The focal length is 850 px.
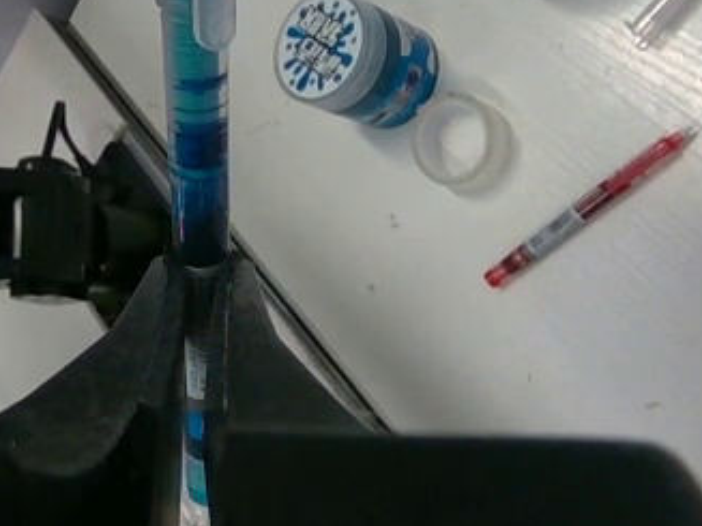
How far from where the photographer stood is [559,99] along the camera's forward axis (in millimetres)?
438

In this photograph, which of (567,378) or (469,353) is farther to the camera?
(469,353)

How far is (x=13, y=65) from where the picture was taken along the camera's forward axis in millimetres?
744

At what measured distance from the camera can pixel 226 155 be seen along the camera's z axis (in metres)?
0.127

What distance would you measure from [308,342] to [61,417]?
1.455ft

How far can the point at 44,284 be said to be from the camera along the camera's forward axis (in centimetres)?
48.9

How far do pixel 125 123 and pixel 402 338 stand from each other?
0.970 feet

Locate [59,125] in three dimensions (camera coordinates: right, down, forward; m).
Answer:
(-0.218, -0.102, 0.604)

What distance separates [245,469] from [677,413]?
1.296ft

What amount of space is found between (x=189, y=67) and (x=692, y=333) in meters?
0.334

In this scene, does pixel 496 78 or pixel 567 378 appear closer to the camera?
pixel 567 378

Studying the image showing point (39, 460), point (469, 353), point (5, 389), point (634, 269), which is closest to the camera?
point (39, 460)

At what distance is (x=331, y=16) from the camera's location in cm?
44.0

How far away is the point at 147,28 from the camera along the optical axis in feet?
2.112

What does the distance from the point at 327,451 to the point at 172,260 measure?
0.109 meters

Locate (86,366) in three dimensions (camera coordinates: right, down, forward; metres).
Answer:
(-0.030, 0.012, 0.094)

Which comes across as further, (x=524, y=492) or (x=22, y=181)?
(x=22, y=181)

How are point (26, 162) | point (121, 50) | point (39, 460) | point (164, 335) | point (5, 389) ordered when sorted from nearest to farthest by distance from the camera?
point (39, 460)
point (164, 335)
point (26, 162)
point (121, 50)
point (5, 389)

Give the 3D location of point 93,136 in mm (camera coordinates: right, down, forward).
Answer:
(-209, -102, 660)

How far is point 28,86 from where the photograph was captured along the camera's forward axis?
72.4 centimetres

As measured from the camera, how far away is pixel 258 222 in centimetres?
55.3

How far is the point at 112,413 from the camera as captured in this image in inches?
3.18

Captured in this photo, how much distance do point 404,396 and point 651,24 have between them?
22.8 centimetres
